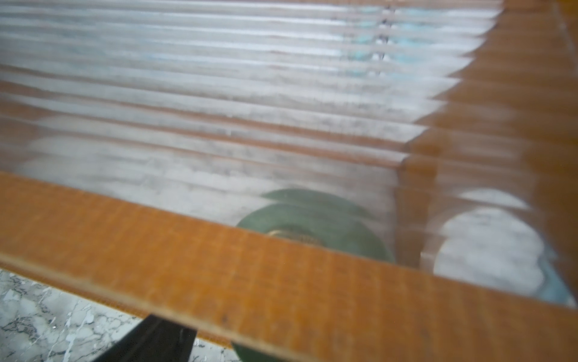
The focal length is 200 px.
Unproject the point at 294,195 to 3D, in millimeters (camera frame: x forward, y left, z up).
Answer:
(212, -4, -15)

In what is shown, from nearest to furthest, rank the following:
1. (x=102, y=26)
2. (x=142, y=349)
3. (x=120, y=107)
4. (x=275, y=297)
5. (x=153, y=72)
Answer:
1. (x=275, y=297)
2. (x=142, y=349)
3. (x=120, y=107)
4. (x=153, y=72)
5. (x=102, y=26)

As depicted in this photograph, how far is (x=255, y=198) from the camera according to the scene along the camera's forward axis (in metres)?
0.216

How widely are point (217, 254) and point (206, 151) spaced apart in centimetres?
22.1

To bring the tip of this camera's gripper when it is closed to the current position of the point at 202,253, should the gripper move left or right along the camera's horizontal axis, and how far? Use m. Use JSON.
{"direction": "left", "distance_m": 0.025}

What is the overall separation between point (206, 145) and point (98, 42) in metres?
0.334

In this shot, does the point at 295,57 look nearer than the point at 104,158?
No

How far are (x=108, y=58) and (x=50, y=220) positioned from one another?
17.07 inches

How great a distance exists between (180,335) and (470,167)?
27.8 cm

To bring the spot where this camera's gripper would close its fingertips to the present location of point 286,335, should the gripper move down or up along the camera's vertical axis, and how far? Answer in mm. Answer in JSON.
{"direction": "up", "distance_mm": 24}

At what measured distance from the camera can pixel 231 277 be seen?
43 mm

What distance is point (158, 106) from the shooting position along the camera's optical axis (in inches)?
11.22

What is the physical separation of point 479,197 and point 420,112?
107 mm

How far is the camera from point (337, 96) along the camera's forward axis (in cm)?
26.5

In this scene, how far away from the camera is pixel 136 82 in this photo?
312 millimetres

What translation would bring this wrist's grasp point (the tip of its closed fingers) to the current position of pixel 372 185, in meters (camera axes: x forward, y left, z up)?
(0.113, -0.079, 0.045)

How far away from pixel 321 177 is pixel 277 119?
0.095 metres

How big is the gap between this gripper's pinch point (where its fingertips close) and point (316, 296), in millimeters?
62

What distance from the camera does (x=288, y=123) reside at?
253 millimetres

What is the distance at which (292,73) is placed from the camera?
0.953 ft

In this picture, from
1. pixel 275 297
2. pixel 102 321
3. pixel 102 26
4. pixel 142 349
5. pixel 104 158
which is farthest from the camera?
pixel 102 26

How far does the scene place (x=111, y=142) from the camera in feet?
0.863

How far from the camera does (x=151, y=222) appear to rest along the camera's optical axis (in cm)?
5.0

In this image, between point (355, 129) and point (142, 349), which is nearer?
point (142, 349)

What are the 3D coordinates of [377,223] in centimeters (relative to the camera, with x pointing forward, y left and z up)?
(19.3, -8.3, -3.9)

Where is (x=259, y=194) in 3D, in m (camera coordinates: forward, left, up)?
(0.217, 0.032, -0.014)

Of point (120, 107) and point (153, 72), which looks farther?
point (153, 72)
